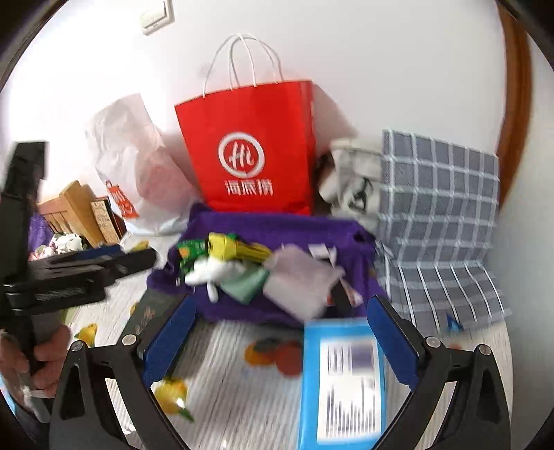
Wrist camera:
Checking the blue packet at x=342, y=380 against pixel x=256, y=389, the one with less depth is the blue packet at x=342, y=380.
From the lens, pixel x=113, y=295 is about 33.9 cm away.
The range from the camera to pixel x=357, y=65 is 28.4 cm.
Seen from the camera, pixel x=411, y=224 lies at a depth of 28.3 cm.
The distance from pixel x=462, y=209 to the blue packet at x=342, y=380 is 32.3 cm.
